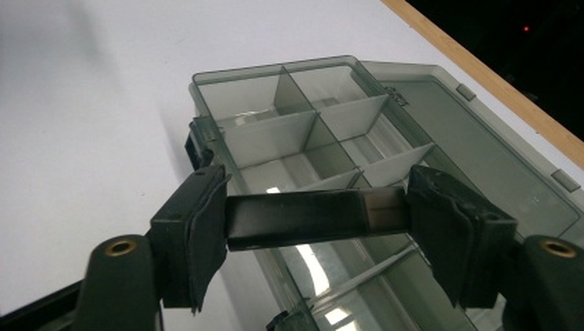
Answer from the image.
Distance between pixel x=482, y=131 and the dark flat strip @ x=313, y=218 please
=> Approximately 26.8 cm.
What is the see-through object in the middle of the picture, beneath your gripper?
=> A plastic compartment box
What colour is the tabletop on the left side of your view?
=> The tabletop there is white.
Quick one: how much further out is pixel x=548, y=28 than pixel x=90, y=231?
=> Approximately 102.9 cm.
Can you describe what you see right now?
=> I see my gripper's two dark jaws holding a flat black bar above an open, clear plastic box with empty compartments on a white surface.
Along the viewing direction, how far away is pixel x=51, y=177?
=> Approximately 16.8 cm.
